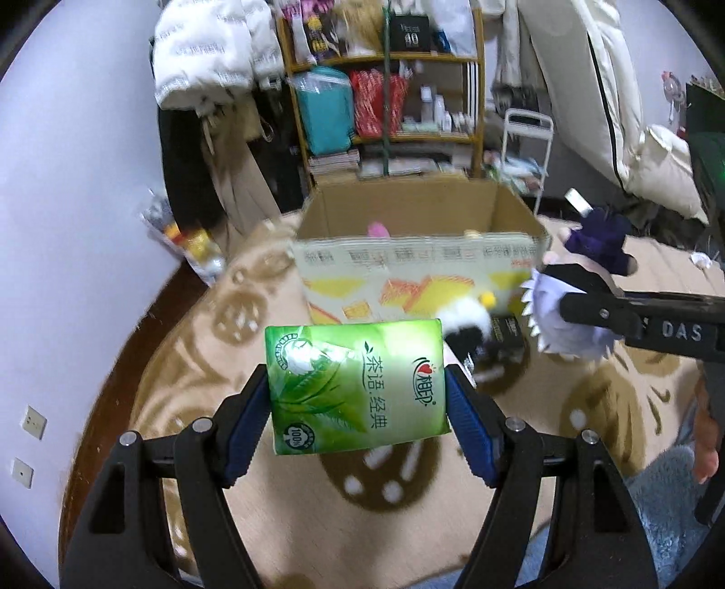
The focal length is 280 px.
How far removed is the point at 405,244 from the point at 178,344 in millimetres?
323

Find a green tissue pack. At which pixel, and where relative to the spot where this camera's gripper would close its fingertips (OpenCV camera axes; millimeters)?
[356,385], offset (-1, -1, -30)

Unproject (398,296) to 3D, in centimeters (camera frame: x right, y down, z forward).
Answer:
(3.9, 0.1, 26.7)

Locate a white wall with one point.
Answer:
[68,204]

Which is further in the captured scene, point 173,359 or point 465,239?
point 173,359

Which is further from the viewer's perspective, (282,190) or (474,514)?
(282,190)

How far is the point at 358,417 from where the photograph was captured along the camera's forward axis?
9.8cm

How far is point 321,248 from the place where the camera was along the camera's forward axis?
23.1 centimetres

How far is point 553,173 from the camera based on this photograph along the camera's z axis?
1.099 meters

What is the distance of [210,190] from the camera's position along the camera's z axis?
0.844 m

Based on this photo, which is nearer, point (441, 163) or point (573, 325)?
point (573, 325)

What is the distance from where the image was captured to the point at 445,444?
0.702ft

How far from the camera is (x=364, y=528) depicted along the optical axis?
0.547 ft

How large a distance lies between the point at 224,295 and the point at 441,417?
1.224 ft

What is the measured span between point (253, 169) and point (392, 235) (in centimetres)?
78.3

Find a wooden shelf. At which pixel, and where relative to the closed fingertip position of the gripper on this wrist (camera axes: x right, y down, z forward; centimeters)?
[385, 90], offset (8.9, -70.9, 61.0)

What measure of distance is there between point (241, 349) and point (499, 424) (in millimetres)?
307

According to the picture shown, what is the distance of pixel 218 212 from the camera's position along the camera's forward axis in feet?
2.966

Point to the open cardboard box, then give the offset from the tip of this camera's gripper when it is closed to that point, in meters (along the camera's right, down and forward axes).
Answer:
[408,267], offset (0.044, -0.059, 0.111)

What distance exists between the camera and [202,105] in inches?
23.33

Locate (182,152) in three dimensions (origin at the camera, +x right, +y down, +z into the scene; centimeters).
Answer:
(-57.6, -47.0, 69.4)
